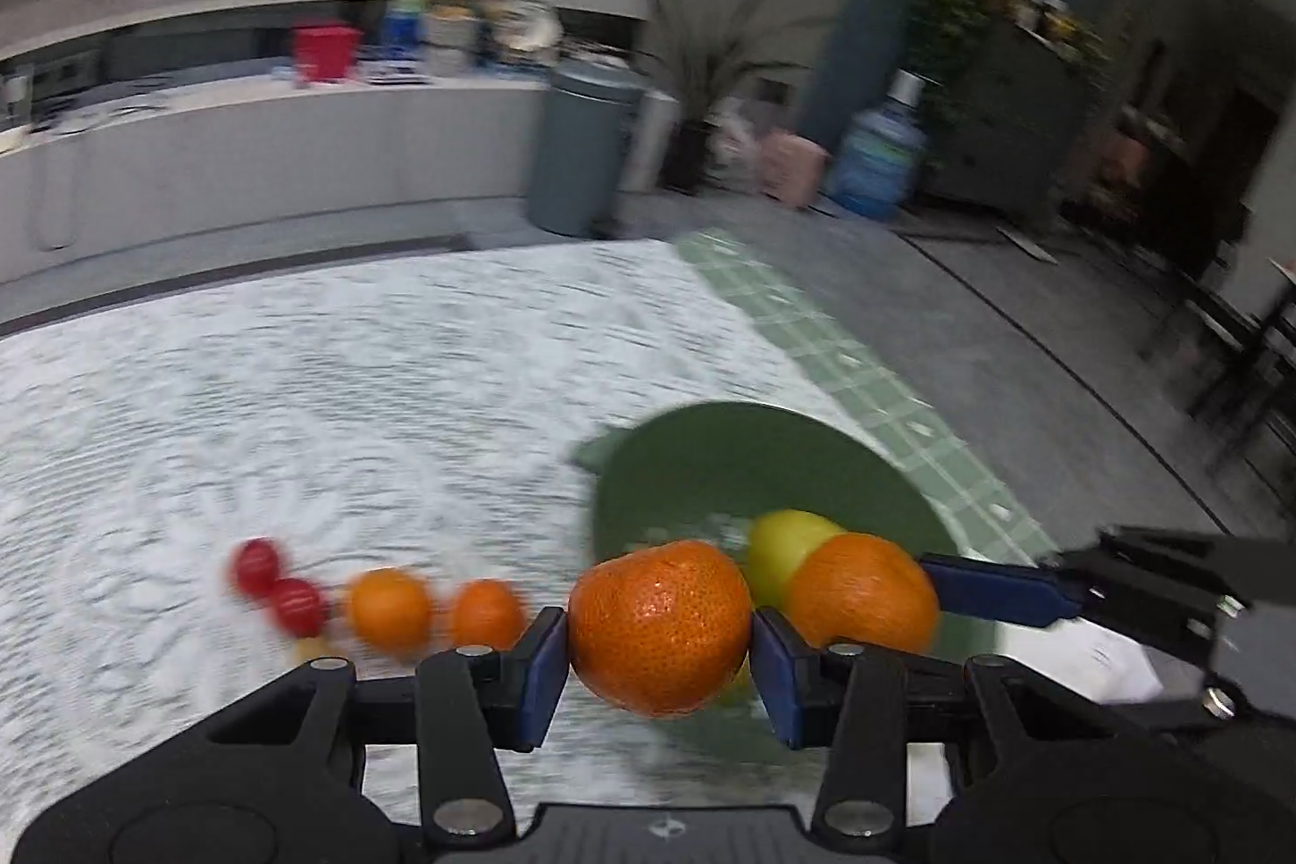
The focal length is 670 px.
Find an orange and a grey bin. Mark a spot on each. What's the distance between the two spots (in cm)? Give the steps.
Orange: pixel (660, 624), depth ≈ 13.2 cm
Grey bin: pixel (590, 107), depth ≈ 133.2 cm
Offset in the image plane ≈ 84.5 cm
Depth offset = 133.2 - 13.2 = 120.0 cm
Straight-line distance = sqrt(offset in the image plane^2 + depth offset^2) = sqrt(84.5^2 + 120.0^2) = 146.8 cm
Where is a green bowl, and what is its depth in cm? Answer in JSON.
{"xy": [699, 470], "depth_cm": 36.8}
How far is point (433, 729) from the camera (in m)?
0.077
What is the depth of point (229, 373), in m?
0.385
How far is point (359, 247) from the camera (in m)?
1.304
